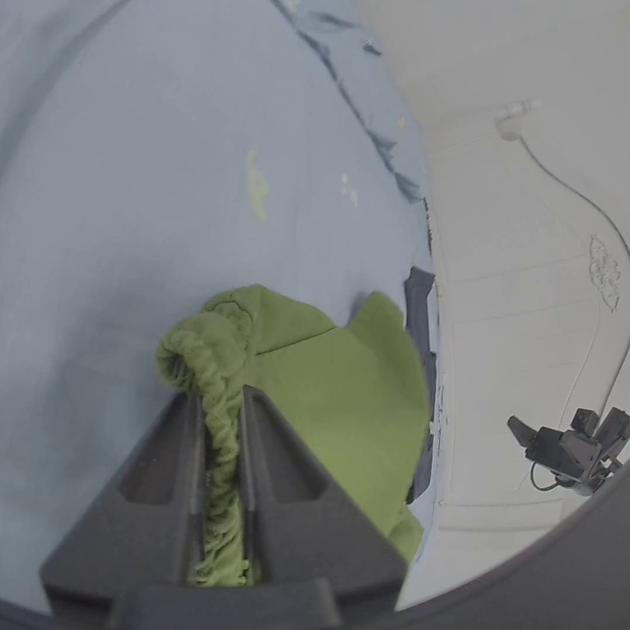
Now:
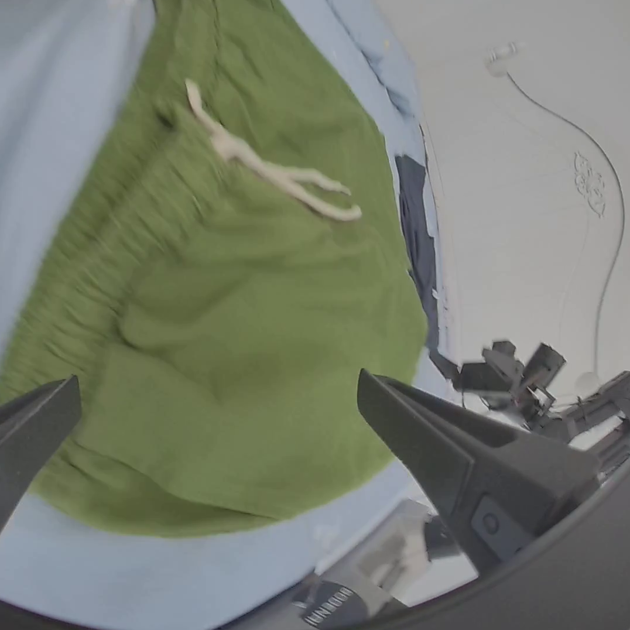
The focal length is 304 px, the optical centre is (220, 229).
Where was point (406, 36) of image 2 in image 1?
[406, 82]
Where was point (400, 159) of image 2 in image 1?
[408, 282]
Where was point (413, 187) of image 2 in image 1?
[420, 307]
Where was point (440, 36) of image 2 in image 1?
[444, 85]
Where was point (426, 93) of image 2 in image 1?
[430, 155]
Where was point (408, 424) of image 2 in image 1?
on the gripper
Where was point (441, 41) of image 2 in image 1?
[446, 92]
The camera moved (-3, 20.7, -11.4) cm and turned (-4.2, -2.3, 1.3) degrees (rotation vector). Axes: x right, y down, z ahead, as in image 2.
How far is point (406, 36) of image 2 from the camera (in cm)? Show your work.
Match in image 1: (406, 82)
Lens distortion: too large to triangulate
Depth ≈ 144.3 cm
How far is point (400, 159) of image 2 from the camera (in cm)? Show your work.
Match in image 1: (408, 282)
Lens distortion: too large to triangulate
Depth ≈ 58.6 cm
